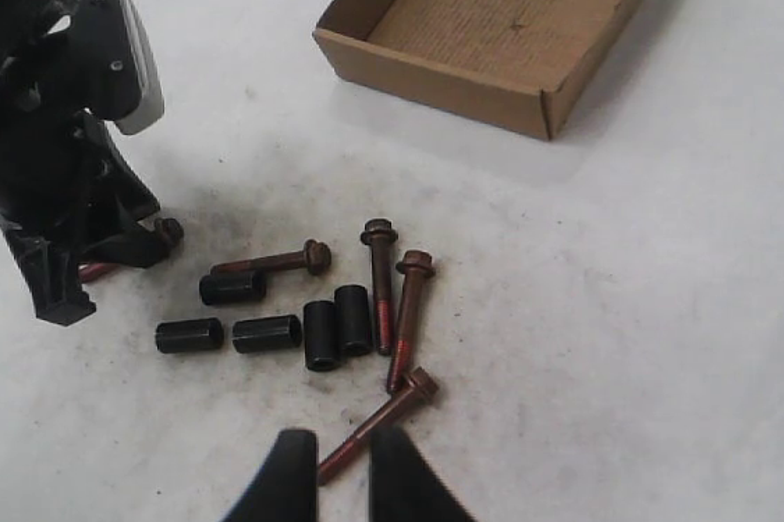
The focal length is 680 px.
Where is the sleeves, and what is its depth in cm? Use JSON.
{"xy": [191, 337], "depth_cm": 37.0}
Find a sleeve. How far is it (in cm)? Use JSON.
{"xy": [233, 286], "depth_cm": 37.6}
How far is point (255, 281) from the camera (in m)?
0.374
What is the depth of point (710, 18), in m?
0.365
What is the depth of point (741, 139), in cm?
33.0
